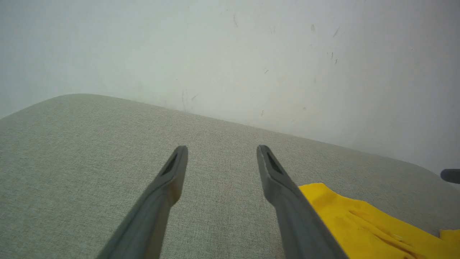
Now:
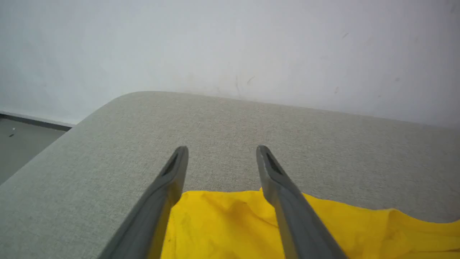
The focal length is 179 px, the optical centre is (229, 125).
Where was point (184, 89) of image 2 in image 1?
[131, 98]
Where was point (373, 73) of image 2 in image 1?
[288, 101]
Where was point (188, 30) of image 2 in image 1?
[142, 46]
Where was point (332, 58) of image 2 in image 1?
[259, 86]
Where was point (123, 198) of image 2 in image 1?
[52, 174]
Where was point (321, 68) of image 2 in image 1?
[251, 93]
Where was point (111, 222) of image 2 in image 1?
[36, 192]
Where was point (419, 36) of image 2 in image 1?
[317, 77]
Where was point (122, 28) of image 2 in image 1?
[75, 33]
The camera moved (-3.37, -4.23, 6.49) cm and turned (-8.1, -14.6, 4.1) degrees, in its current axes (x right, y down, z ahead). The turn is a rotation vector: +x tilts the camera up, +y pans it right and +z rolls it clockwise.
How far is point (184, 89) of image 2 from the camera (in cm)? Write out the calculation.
Same point in image 1: (131, 98)
Lens distortion: small
Without the rotation = (131, 98) rotated by (8.1, 14.6, -4.1) degrees = (180, 80)
Disparity in y = 80 − 89 = -9 px, too small to triangulate
Depth ≈ 57.0 cm
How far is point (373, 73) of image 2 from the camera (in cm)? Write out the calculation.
Same point in image 1: (288, 101)
Lens distortion: too large to triangulate
Depth ≈ 41.2 cm
